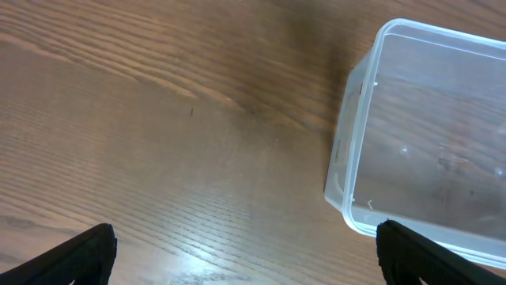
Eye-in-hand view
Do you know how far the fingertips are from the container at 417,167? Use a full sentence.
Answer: The container at 417,167 is located 28.9cm from the end effector's fingertips.
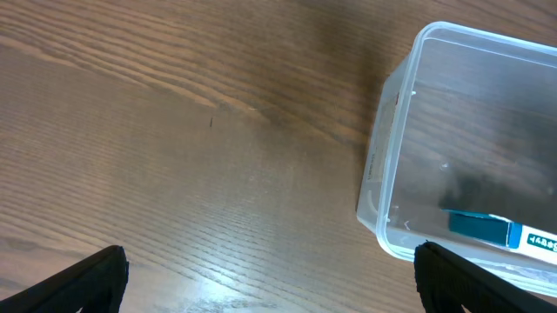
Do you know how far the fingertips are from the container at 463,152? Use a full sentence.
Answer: The container at 463,152 is located 29.8cm from the end effector's fingertips.
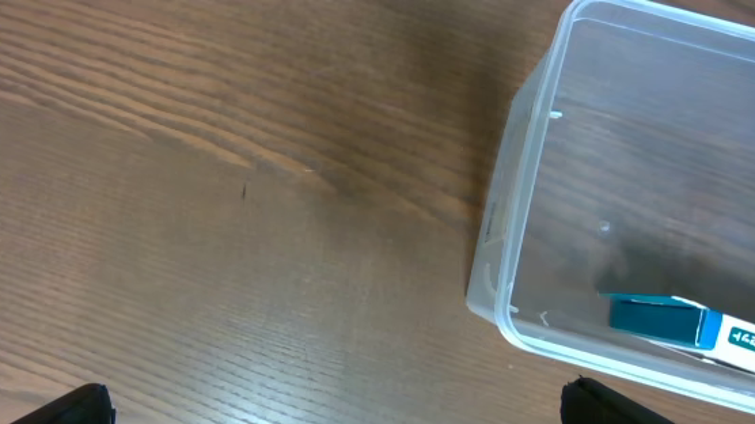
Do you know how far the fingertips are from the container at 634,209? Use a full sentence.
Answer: The container at 634,209 is located 30.2cm from the end effector's fingertips.
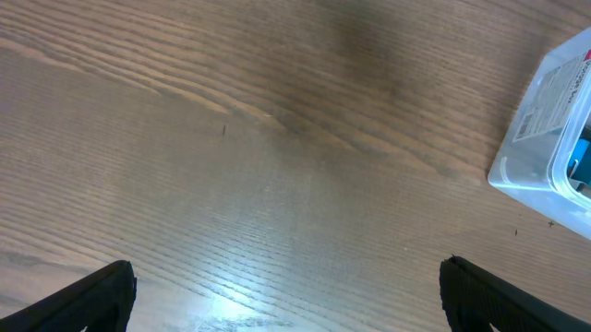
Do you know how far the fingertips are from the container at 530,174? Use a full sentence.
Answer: The container at 530,174 is located 24.7cm from the end effector's fingertips.
